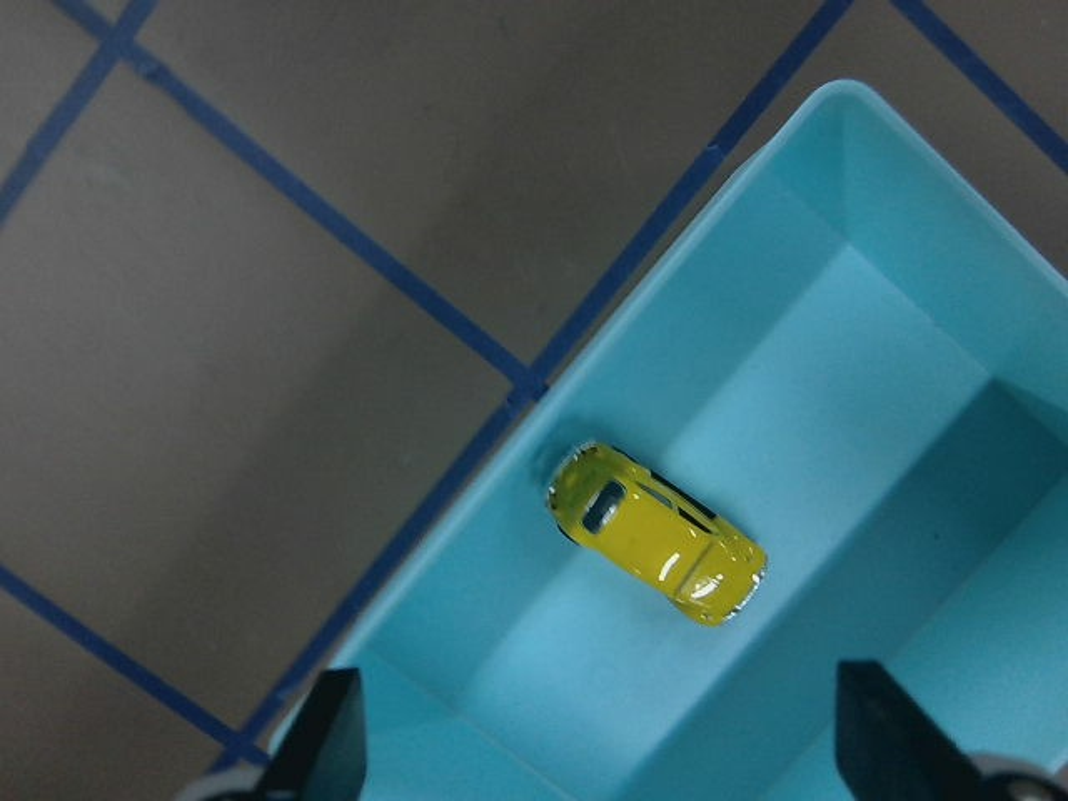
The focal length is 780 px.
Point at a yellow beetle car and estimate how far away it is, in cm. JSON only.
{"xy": [621, 509], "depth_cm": 34.5}
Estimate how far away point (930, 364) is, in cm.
37.8
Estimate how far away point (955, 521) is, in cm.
38.7
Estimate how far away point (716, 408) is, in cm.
37.9
